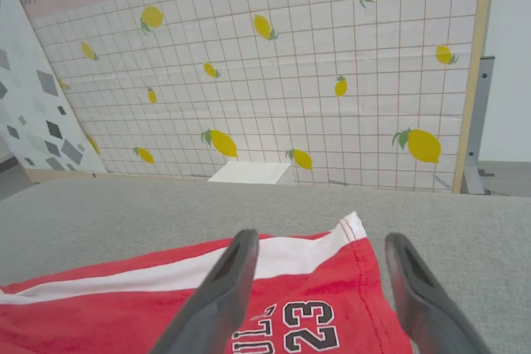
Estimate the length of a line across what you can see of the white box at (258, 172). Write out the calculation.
Real span ≈ 23.6 cm
Opposite edges: (216, 172), (294, 173)
Apparent span = √((294 − 216)² + (173 − 172)²) = 78 px
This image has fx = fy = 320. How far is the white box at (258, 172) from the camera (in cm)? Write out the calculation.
Distance from the camera = focal length × real span / apparent span = 320 × 23.6 / 78 = 96.8 cm
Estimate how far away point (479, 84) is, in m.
0.803
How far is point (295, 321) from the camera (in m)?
0.203
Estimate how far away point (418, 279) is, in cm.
8.9
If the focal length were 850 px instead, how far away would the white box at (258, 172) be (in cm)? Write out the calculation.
Distance from the camera = focal length × real span / apparent span = 850 × 23.6 / 78 = 257.2 cm
